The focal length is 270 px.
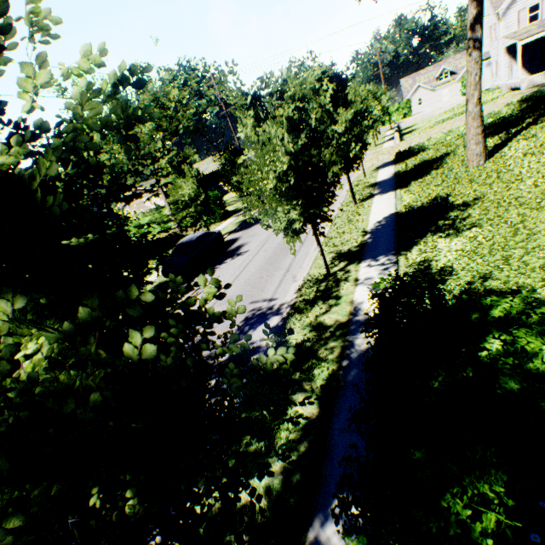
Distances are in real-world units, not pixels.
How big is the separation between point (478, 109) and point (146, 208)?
4267cm

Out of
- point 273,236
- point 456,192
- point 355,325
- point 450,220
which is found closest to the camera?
point 355,325

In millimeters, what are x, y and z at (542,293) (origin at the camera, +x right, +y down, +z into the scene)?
(5275, 407, 5316)

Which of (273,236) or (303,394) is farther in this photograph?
(273,236)

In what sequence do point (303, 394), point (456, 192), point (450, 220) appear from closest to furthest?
point (303, 394), point (450, 220), point (456, 192)

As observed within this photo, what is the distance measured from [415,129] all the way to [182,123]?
31225 mm

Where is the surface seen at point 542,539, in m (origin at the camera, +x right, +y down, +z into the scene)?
(2.76, 2.74, 2.79)

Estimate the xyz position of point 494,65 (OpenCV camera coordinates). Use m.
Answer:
(25.78, -24.00, 31.67)

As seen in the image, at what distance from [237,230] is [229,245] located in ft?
12.4

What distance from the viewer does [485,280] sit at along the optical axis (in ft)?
20.6

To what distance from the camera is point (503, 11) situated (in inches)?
1080

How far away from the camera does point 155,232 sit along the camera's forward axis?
3366 cm

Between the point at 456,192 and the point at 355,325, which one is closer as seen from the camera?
the point at 355,325

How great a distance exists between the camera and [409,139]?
2983cm

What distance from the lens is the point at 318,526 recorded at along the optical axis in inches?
142

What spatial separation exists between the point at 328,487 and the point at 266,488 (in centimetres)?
96

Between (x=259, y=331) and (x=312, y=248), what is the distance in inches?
225

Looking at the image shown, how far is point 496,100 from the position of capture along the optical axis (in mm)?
26891

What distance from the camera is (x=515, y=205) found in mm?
8383

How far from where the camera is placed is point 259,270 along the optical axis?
12578 mm

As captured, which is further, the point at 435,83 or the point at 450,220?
the point at 435,83

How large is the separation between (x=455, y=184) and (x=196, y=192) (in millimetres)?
15308

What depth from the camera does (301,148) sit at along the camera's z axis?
7.37 m
